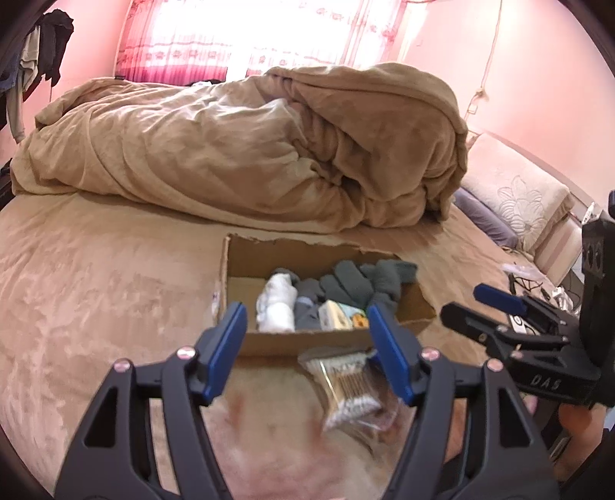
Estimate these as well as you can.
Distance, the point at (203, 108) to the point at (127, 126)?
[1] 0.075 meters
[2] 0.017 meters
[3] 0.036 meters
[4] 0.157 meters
[4] 0.157 meters
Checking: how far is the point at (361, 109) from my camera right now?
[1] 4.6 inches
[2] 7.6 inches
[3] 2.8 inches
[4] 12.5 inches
[4] 12.5 inches
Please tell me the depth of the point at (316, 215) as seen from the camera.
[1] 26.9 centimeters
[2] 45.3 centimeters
[2] 45.3 centimeters
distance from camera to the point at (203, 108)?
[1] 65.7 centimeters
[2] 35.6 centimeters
[2] 35.6 centimeters
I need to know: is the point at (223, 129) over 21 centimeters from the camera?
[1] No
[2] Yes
[2] Yes
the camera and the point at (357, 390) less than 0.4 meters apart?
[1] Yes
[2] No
[1] Yes
